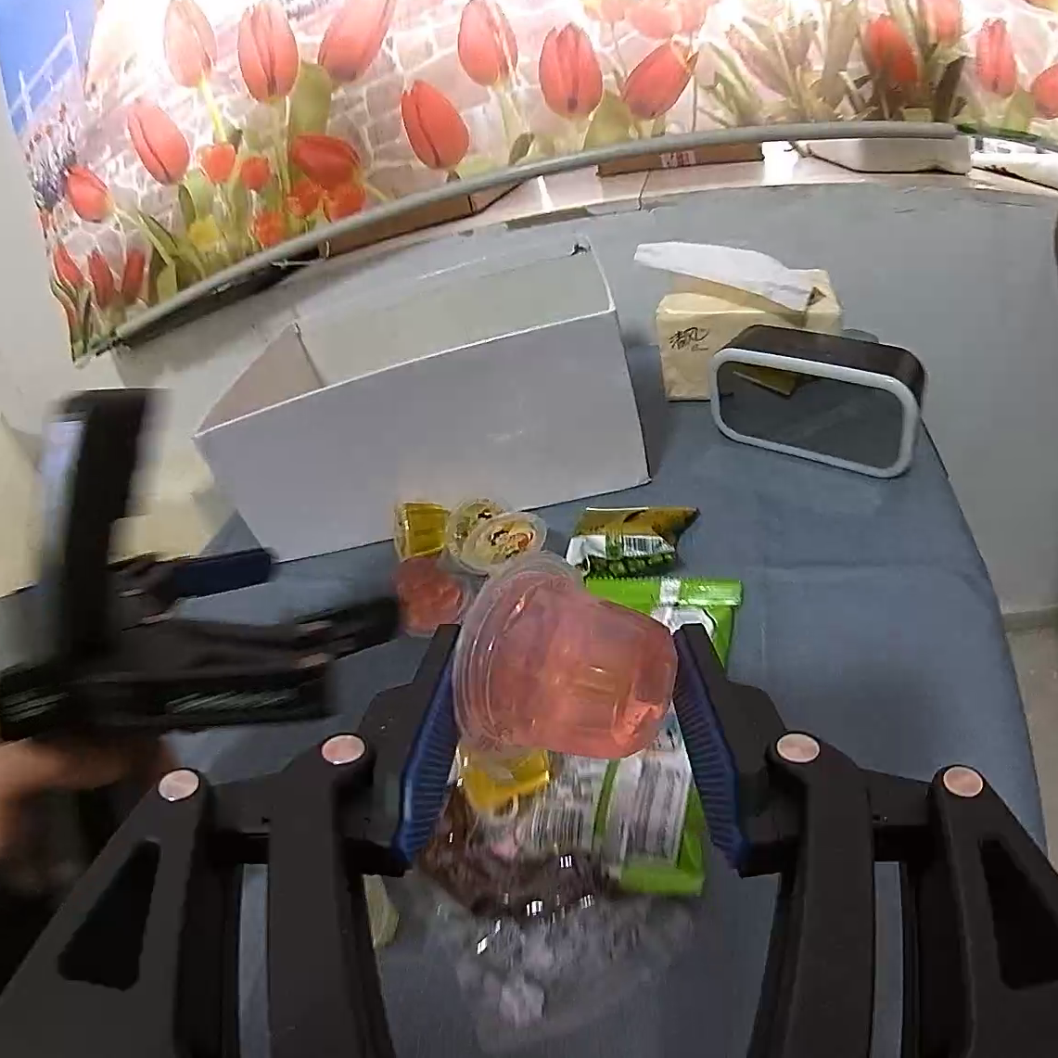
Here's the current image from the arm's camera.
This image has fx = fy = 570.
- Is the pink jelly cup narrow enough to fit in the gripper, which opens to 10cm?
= yes
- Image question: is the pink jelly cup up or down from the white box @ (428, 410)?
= down
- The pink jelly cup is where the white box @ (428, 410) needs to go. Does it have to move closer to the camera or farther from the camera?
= closer
